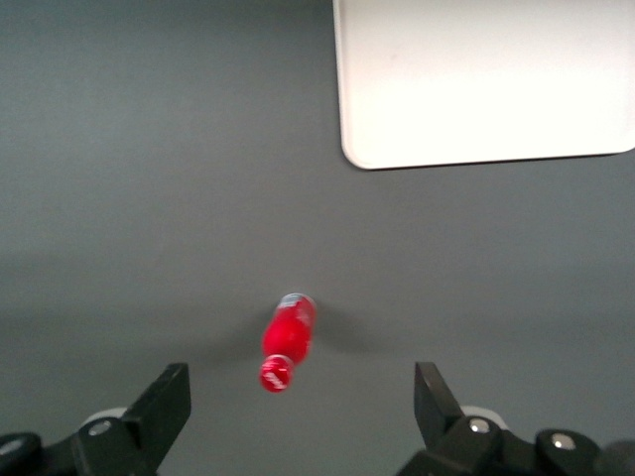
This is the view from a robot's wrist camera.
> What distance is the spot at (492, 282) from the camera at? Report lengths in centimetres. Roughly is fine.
51 cm.
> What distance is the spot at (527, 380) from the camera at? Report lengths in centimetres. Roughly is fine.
53 cm.
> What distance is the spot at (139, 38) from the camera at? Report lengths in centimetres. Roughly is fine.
47 cm.
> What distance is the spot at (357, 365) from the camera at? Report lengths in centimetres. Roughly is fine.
53 cm.
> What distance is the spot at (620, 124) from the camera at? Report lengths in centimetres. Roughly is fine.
48 cm.
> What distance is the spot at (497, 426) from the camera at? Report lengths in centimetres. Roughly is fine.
9 cm.
